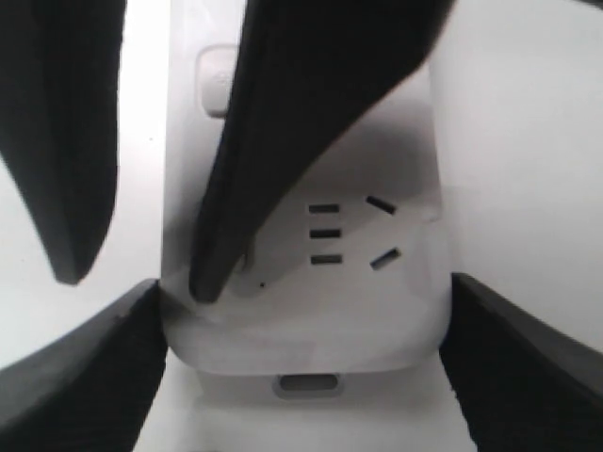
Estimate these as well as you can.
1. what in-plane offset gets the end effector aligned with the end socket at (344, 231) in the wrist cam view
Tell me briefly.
Move 0.9 cm right and 2.6 cm up to align with the end socket at (344, 231).
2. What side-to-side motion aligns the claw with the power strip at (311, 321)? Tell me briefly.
Just about 0.1 cm right.
